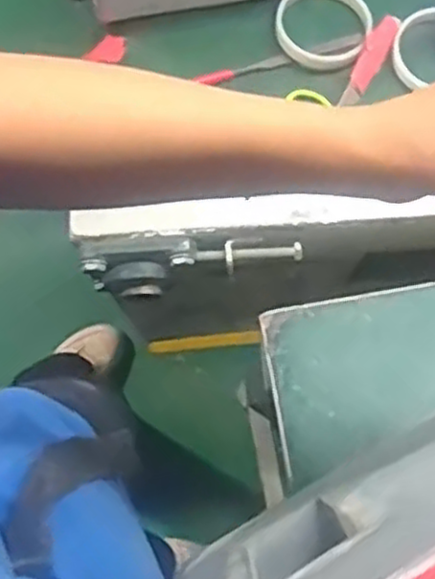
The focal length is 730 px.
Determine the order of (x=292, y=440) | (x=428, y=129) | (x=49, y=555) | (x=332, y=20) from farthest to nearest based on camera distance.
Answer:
1. (x=332, y=20)
2. (x=292, y=440)
3. (x=49, y=555)
4. (x=428, y=129)

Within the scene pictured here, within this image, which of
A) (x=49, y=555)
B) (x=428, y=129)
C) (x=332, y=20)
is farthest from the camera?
(x=332, y=20)

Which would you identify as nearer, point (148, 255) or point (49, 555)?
point (49, 555)

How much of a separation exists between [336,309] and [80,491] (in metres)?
0.228

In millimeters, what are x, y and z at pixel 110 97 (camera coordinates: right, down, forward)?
(-44, -78, 290)

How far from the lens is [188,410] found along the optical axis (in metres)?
1.280

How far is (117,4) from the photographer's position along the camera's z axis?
0.598 m

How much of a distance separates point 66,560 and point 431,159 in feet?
0.975

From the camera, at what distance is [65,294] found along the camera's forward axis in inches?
52.05

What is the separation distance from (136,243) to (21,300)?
800 mm

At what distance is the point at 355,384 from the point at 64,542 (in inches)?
9.72

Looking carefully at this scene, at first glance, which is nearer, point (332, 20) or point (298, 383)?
point (298, 383)

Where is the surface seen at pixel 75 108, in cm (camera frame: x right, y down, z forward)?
(-5.7, -7.2, 28.6)

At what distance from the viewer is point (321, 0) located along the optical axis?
620 millimetres

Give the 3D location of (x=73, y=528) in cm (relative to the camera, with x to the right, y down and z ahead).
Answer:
(-8.0, 13.0, 44.4)

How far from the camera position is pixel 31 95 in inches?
11.16

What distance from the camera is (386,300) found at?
0.581 m

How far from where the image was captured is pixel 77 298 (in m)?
1.318

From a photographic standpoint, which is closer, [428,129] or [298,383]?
[428,129]

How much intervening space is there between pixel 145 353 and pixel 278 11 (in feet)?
2.576

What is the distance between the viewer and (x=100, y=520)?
1.557 ft

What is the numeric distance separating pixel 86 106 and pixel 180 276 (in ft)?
1.089

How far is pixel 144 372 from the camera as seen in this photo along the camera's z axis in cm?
129.3
